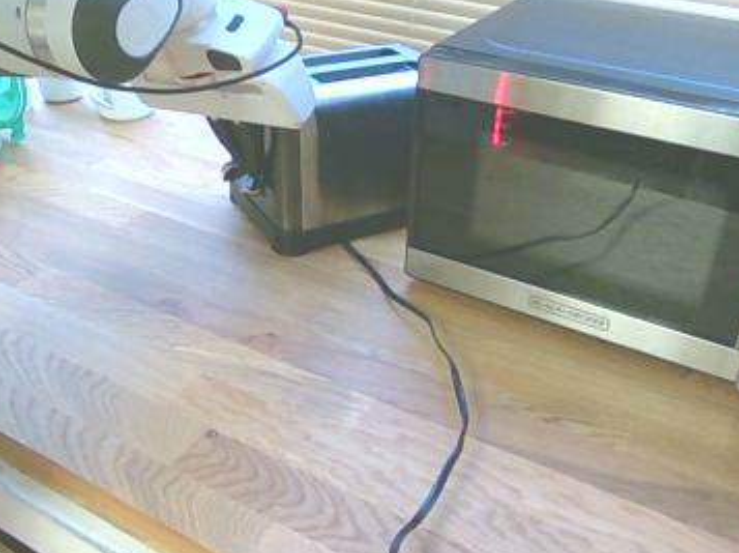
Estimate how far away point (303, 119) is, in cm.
73.2
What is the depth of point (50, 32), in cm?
58.6
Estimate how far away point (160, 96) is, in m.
0.802
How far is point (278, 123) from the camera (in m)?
0.750
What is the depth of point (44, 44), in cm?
59.5
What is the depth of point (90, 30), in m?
0.577
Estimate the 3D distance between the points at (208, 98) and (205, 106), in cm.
1.4
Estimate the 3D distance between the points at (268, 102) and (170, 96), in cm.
11.8
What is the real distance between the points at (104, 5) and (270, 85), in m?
0.167
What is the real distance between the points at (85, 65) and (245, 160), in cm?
27.1
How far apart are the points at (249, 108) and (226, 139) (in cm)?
8.2
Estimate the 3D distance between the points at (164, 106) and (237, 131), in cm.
7.8
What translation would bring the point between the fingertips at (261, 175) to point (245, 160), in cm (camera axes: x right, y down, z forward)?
-1.5, -1.3, -2.9
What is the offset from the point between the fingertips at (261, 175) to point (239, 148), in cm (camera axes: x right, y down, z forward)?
-1.9, -2.4, -4.3
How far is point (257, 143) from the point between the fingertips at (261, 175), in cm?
5.3
